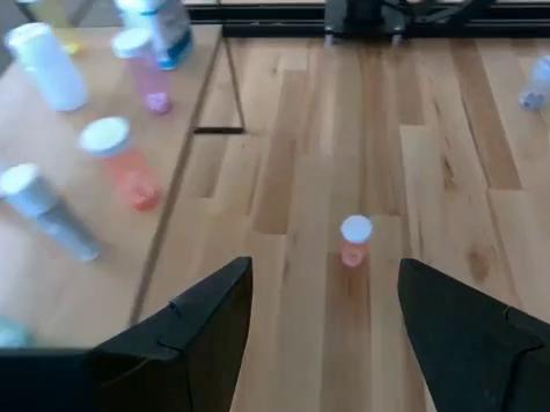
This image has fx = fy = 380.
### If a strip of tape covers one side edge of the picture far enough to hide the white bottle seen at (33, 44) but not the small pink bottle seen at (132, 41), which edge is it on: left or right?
Left

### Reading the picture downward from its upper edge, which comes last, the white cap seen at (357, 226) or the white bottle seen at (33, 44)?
The white cap

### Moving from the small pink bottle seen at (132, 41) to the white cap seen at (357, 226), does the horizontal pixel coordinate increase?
Yes

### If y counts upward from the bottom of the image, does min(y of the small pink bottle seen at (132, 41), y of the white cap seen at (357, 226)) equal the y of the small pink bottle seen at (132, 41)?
No

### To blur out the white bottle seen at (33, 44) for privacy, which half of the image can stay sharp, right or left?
Right

